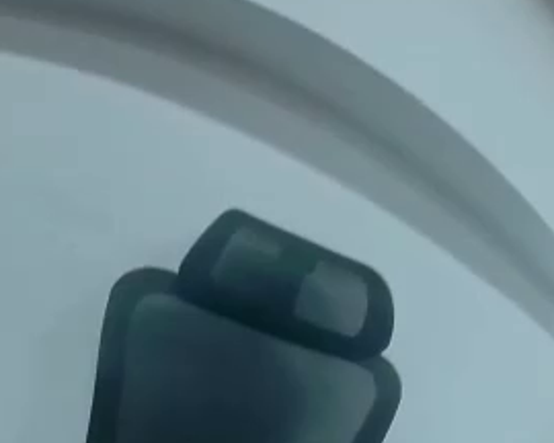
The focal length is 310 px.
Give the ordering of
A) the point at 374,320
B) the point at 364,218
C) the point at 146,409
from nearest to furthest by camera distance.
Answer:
the point at 146,409 < the point at 374,320 < the point at 364,218

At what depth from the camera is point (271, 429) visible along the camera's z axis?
0.432 meters

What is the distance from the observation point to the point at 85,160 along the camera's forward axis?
1.774 feet

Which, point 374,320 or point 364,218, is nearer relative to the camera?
point 374,320

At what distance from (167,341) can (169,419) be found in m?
0.126

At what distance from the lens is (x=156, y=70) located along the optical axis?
2.087 ft

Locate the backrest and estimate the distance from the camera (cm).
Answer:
[253, 374], 45.5 cm

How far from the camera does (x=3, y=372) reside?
37.6 cm

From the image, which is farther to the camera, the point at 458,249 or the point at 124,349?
the point at 458,249

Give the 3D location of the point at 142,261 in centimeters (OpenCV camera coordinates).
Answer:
(-23.8, 6.2, 52.1)

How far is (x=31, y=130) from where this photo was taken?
523 mm

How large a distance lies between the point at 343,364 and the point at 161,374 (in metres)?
0.323

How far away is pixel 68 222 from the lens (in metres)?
0.499

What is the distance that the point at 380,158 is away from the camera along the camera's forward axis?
0.757 m

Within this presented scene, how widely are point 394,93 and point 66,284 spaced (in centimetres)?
70.4

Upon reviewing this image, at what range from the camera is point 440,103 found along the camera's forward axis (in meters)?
0.612

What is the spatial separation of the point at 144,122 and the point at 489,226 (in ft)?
2.954

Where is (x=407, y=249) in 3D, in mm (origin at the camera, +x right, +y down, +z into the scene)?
(307, 54, 721)
